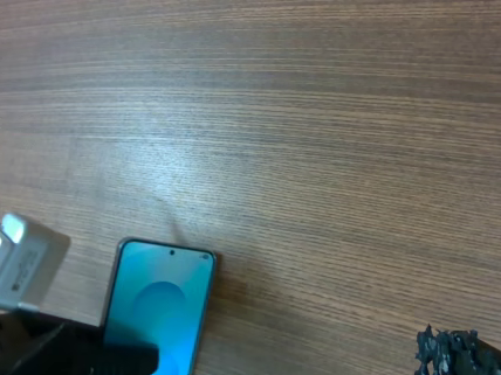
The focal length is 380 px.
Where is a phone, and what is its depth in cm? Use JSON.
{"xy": [159, 291], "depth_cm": 25.2}
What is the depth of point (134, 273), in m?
0.248
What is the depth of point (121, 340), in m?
0.243
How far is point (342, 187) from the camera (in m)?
0.257
